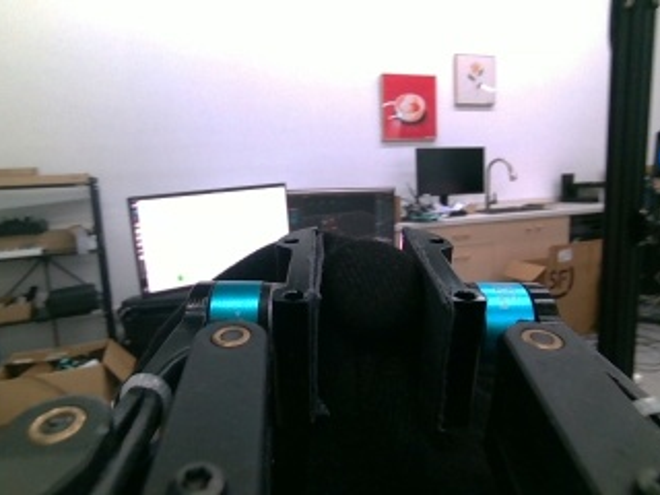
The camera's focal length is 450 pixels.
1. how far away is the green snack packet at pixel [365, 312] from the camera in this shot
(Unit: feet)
This image doesn't seem to have a green snack packet in it.
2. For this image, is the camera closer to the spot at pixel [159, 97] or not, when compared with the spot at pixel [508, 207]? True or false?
true
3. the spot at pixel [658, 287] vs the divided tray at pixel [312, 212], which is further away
I don't see the divided tray anywhere in the frame.
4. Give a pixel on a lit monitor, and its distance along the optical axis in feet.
[209, 234], 5.5 feet
